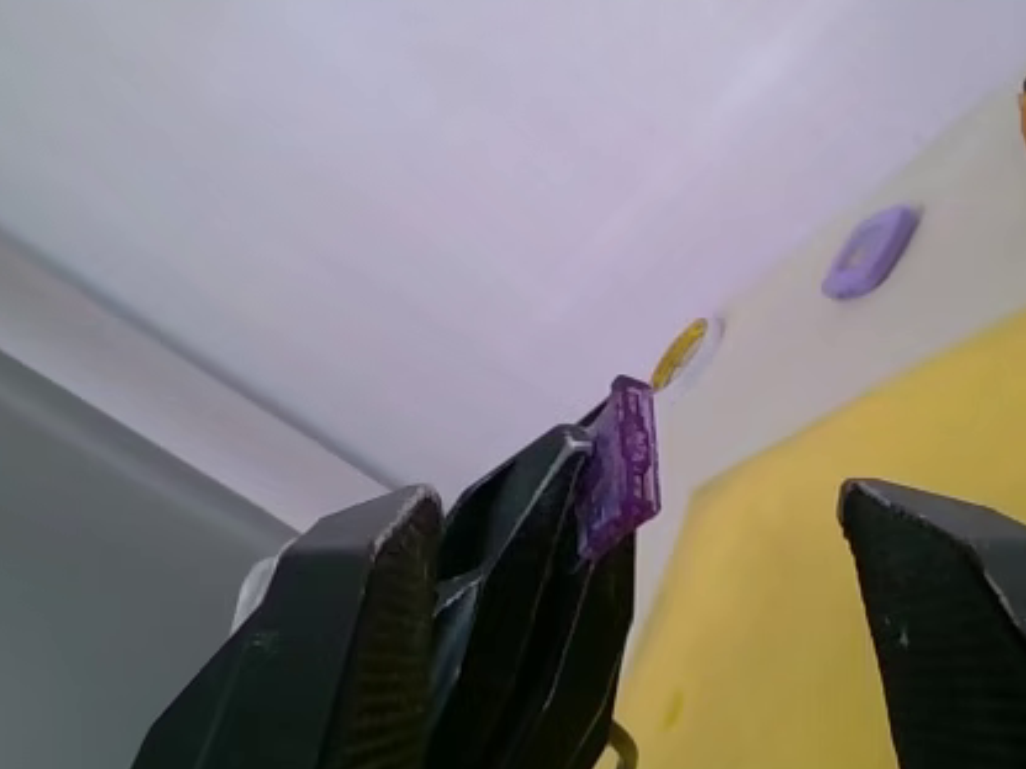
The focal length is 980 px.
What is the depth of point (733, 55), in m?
0.842
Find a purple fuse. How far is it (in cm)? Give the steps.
Pixel: (617, 491)
Opposite edges: (617, 378), (617, 543)
Apparent size = 543 − 378 = 165 px
Actual size ≈ 1.9 cm
Depth = focal length × actual size / apparent size = 980 × 1.9 / 165 = 11.3 cm
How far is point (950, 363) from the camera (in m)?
0.456
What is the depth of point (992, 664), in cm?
7.1
